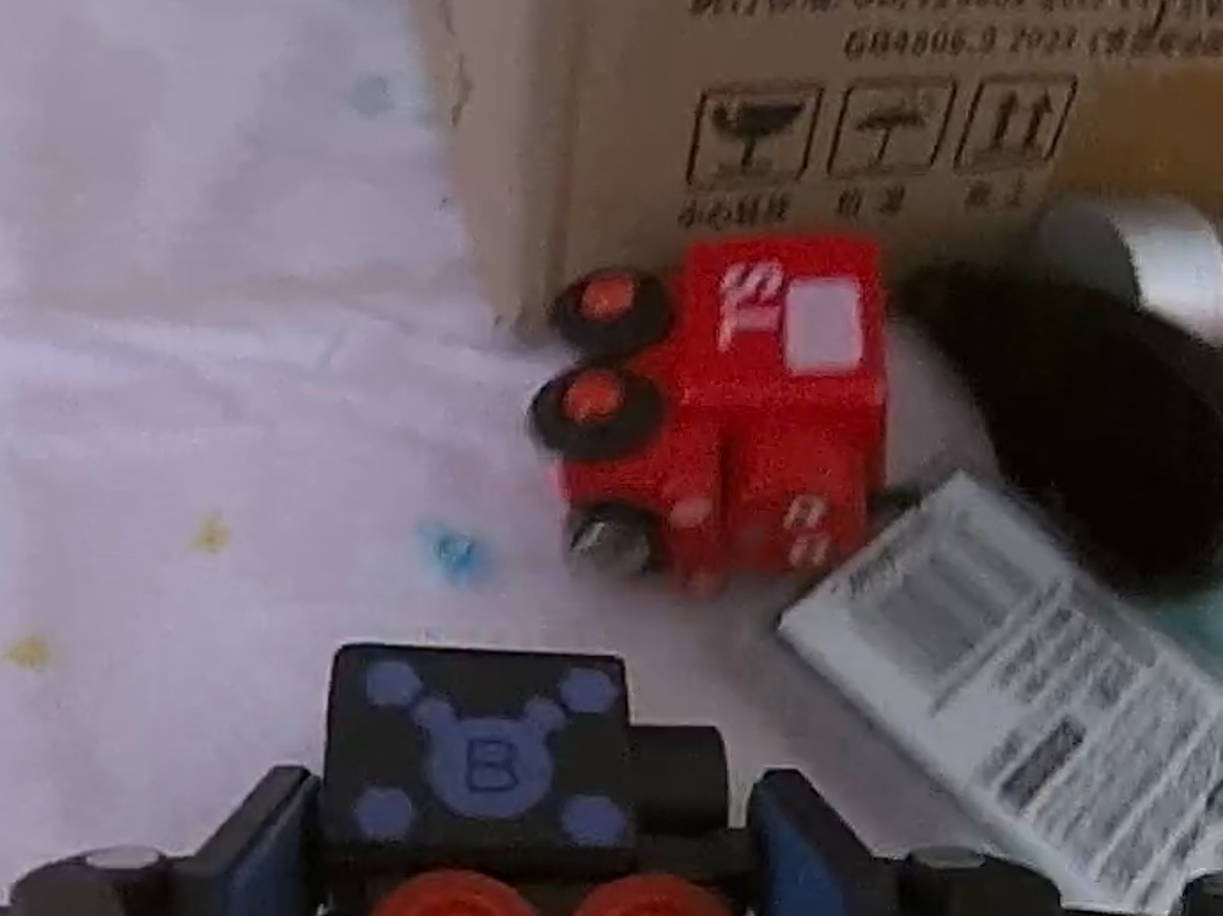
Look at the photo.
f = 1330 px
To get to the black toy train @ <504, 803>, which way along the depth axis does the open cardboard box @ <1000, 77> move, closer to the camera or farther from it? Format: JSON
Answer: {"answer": "closer"}
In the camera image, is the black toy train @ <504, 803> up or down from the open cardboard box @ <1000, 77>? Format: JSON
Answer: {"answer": "down"}
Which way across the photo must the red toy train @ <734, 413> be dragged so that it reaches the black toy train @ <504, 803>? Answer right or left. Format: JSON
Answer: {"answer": "left"}
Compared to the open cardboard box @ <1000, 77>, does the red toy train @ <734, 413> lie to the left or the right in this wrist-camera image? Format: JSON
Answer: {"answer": "left"}
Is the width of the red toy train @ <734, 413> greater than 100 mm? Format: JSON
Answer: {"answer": false}
